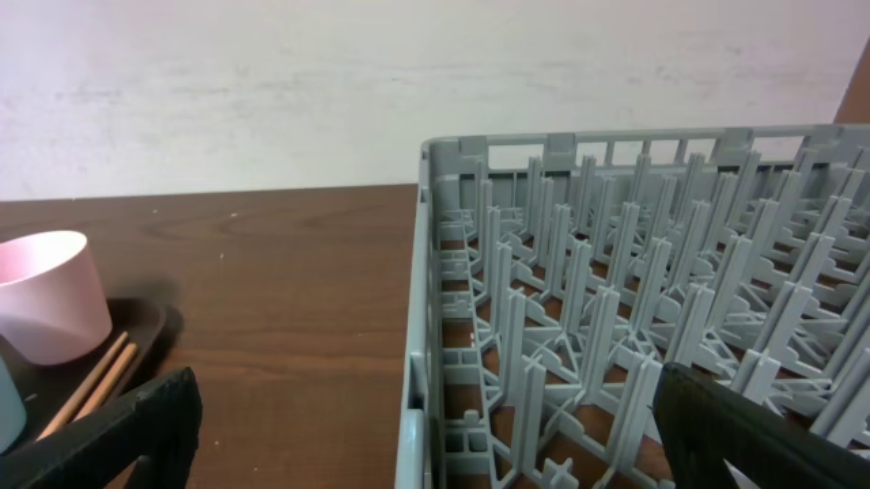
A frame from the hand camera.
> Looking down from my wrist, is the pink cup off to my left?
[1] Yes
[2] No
1
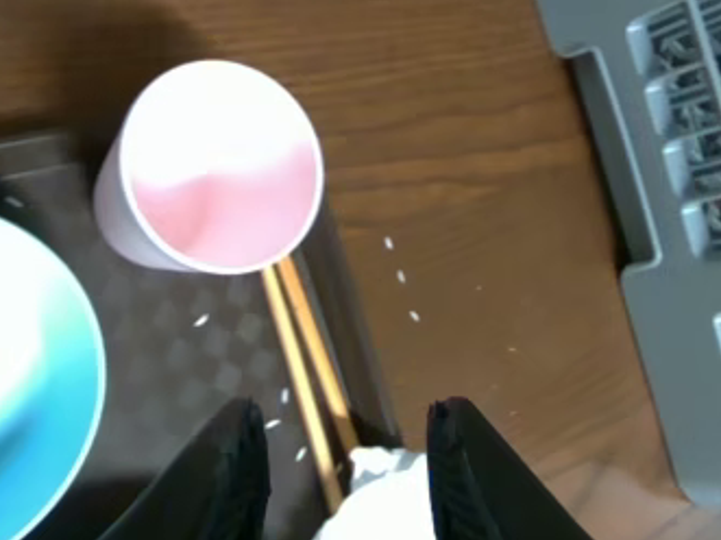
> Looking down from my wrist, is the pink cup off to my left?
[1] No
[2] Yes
2
